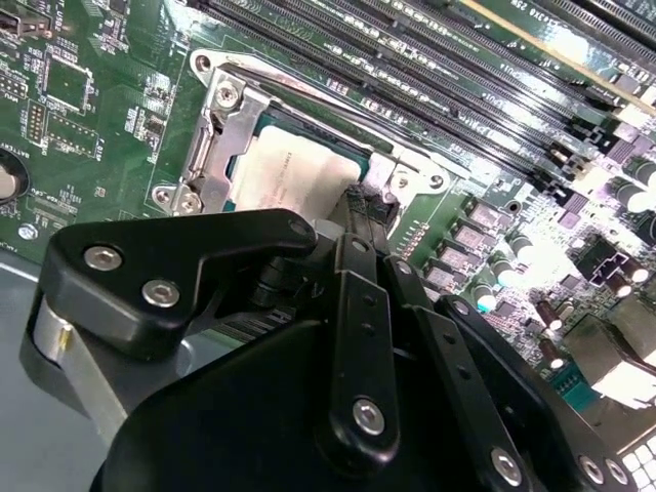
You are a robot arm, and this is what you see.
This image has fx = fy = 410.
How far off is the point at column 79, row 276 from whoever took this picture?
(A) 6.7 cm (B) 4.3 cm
A
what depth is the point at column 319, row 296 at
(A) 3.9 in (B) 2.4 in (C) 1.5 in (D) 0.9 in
A
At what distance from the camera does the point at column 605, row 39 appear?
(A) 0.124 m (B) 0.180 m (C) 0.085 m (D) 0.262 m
A
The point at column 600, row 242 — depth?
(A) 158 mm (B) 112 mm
A
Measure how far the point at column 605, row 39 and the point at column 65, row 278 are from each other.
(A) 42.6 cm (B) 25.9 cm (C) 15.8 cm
C
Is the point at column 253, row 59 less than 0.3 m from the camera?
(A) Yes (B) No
A
